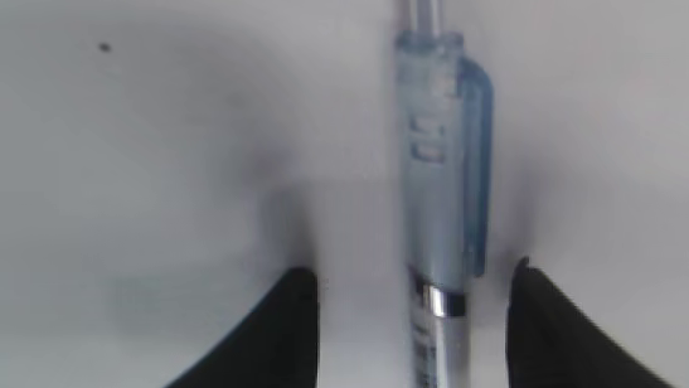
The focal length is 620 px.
fingertips to the blue pen at (444,88), full move in tool frame pls
I need it in inches. 0.2 inches right, then 1.9 inches up, then 0.4 inches back
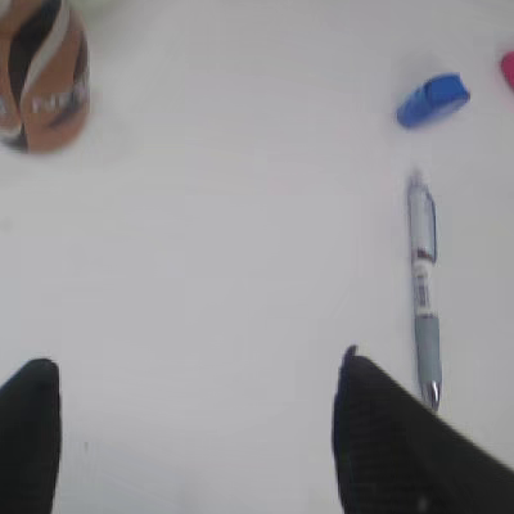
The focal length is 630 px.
fingertips to the bottle at (26,35), full move in tool frame pls
I need it in inches. 2.8 inches left, then 2.2 inches up, then 7.3 inches forward
